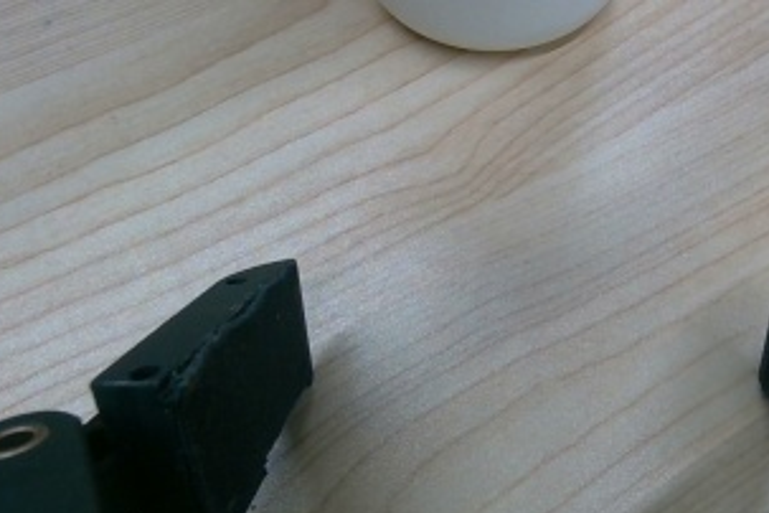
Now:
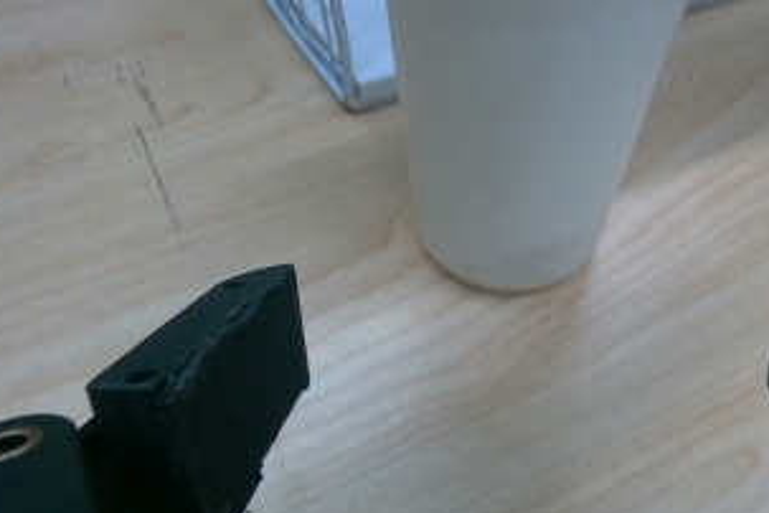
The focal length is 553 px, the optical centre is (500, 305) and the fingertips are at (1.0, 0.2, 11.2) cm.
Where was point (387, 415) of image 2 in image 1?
[331, 215]
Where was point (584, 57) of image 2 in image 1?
out of view
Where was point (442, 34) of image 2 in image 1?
out of view
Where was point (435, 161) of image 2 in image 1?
out of view
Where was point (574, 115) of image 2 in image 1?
out of view
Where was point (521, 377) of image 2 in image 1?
[516, 161]
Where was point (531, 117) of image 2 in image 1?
out of view
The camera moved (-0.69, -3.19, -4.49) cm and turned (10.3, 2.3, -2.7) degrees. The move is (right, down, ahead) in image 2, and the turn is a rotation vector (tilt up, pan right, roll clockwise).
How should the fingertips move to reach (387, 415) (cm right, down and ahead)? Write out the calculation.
Match in image 1: (331, 215)
Lens distortion: small
Without the rotation = (331, 215) rotated by (-10.3, -2.3, 2.7) degrees = (311, 306)
Parallax in y = 306 − 415 = -109 px
Pixels from centre = 306 − 305 = 1 px
Depth = (focal length × move down − pixels from centre × move ahead) / parallax = (553 × (-3.19) − 1 × (-4.49)) / (-109) = (-1764.07 − (-4.49)) / (-109) = -1759.58 / (-109) = 16.1 cm
Right of the camera = (x − centre x) × depth / focal length = (387 − 500) × 16.1 / 553 = -3.3 cm
Down from the camera = (y − centre y) × depth / focal length = (415 − 305) × 16.1 / 553 = 3.2 cm
From the fingertips = (right, down, depth) − fingertips = (-3.3, 3.2, 16.1) − (1.0, 0.2, 11.2) = (-4.3, 3.0, 4.9) cm
Between the fingers? no
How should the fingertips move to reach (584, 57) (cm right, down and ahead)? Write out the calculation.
Match in image 1: out of view, so can't triangulate
Estimated depth ≈ 12.1 cm
Right of the camera = (x − centre x) × depth / focal length = (584 − 500) × 12.1 / 553 = 1.8 cm
Down from the camera = (y − centre y) × depth / focal length = (57 − 305) × 12.1 / 553 = -5.4 cm
From the fingertips = (right, down, depth) − fingertips = (1.8, -5.4, 12.1) − (1.0, 0.2, 11.2) = (0.8, -5.6, 0.9) cm
Between the fingers? no
